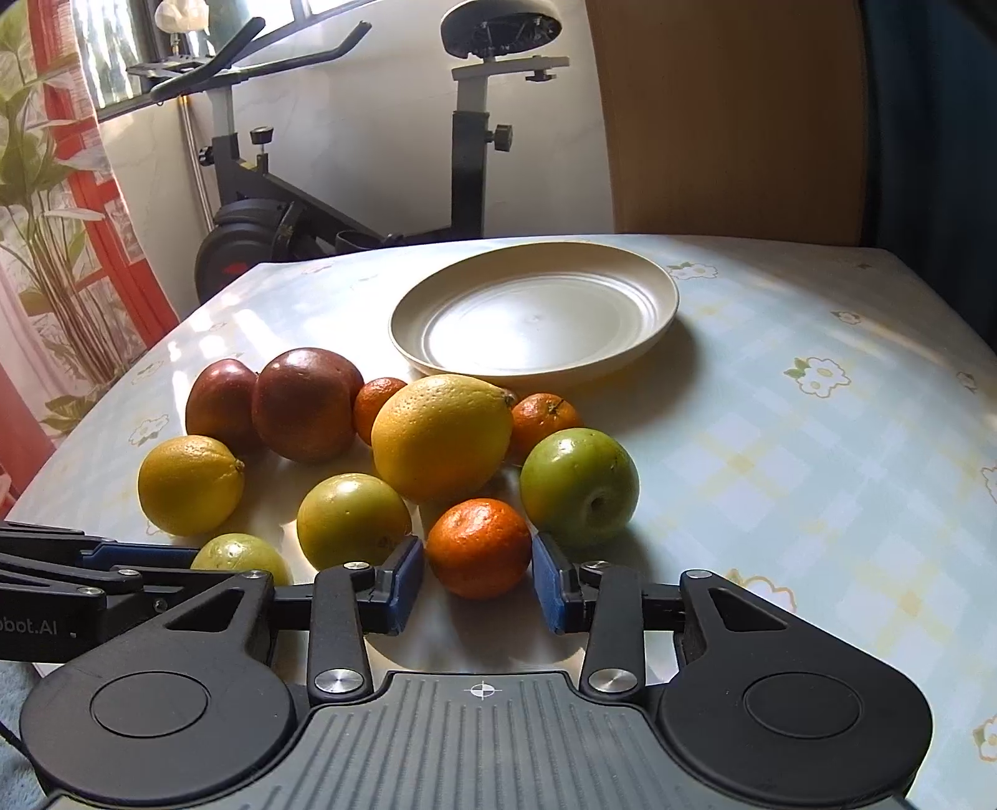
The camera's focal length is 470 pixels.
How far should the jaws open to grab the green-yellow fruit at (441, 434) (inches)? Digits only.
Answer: 2.3
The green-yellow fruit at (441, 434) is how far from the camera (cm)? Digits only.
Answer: 18.5
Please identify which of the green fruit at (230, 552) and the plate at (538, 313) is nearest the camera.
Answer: green fruit
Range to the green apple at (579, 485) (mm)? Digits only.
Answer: 157
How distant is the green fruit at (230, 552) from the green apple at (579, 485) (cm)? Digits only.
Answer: 13.8
